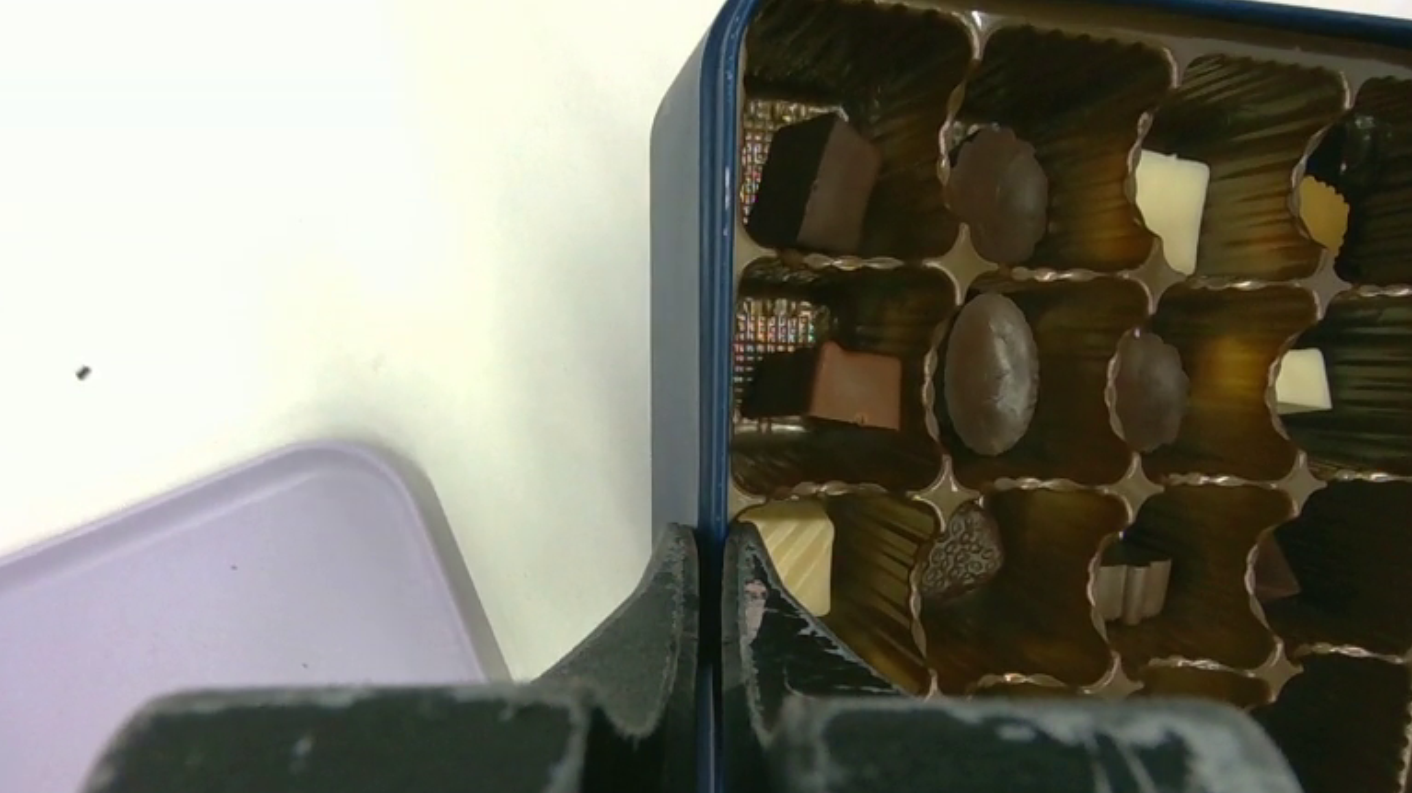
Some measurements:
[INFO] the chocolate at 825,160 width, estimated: 0.023 m
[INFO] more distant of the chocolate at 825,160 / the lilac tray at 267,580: The lilac tray
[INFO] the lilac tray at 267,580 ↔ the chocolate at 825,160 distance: 0.219 m
